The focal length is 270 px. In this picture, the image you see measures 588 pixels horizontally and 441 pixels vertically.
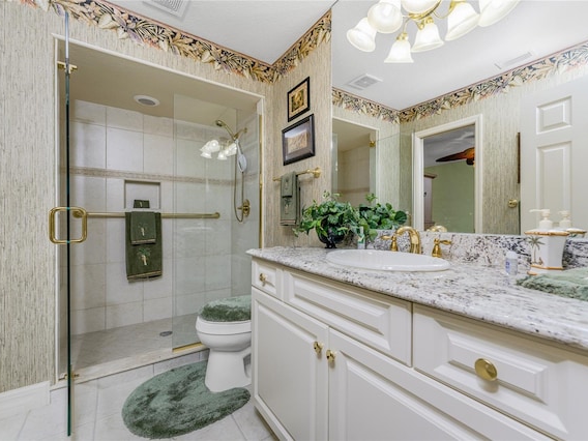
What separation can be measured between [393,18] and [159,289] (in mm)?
2775

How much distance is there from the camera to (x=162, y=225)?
8.49ft

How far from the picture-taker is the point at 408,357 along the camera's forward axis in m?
0.61

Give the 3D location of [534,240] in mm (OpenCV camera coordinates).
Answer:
(698, 59, 749)

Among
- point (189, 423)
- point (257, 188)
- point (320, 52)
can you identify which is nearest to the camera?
point (189, 423)

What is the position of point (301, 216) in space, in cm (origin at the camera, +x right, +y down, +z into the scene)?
(6, -2, 180)

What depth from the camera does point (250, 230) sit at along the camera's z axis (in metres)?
2.29

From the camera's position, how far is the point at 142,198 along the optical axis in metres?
2.58

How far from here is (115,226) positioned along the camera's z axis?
8.11 ft

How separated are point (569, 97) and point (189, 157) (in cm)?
233

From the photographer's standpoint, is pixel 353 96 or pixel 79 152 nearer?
pixel 353 96

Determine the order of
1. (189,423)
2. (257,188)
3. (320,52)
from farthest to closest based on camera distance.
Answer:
(257,188) > (320,52) > (189,423)

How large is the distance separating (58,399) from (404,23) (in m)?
2.58

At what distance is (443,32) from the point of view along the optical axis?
1.07 metres

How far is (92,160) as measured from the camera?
7.79ft

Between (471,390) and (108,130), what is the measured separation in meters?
3.00

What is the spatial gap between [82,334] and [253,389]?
184 cm

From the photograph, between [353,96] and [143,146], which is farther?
[143,146]

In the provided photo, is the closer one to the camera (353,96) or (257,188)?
(353,96)

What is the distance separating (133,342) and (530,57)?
9.23 feet

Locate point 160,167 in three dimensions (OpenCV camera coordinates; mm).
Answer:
(-1300, -523, 2653)

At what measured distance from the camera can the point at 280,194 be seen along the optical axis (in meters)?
2.07

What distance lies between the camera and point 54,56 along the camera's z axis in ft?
4.85
